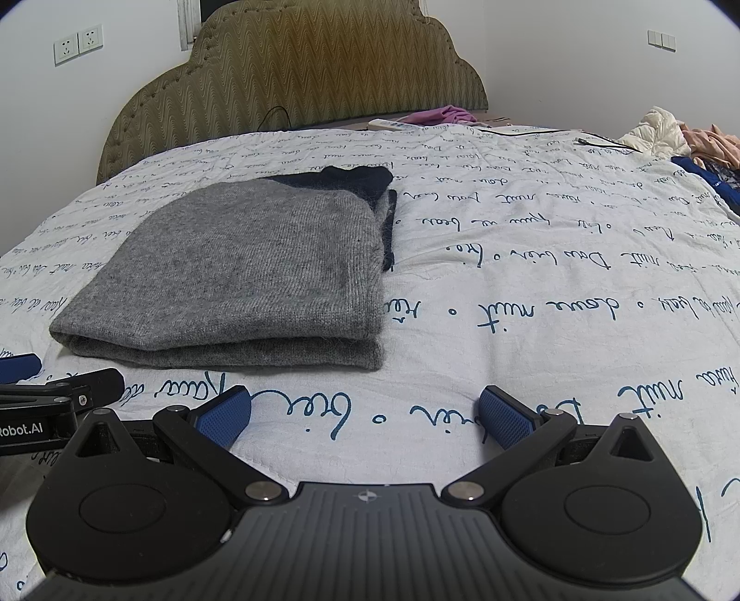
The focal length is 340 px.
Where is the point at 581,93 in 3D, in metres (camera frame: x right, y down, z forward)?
(1.177, -1.200, 1.328)

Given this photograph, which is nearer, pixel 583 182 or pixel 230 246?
pixel 230 246

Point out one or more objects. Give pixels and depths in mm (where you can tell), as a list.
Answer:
- purple cloth (440,114): 921 mm
- power strip (393,124)

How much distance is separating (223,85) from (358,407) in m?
1.16

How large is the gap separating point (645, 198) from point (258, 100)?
1.14 meters

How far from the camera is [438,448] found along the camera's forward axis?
0.12 metres

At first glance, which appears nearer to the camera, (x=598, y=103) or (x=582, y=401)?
(x=582, y=401)

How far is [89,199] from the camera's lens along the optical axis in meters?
0.47

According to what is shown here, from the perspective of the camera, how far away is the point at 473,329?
16.4 centimetres

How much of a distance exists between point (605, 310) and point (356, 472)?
0.16m

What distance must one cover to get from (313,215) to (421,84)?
5.356 ft

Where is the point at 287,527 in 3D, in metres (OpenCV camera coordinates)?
(-0.013, 0.035, 0.047)

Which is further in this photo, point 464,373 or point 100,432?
point 464,373

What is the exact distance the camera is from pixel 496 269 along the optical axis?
205mm

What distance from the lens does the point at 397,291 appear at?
0.19 meters

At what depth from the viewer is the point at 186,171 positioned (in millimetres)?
520

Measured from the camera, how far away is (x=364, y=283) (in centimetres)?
14.0

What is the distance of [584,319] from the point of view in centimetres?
15.8
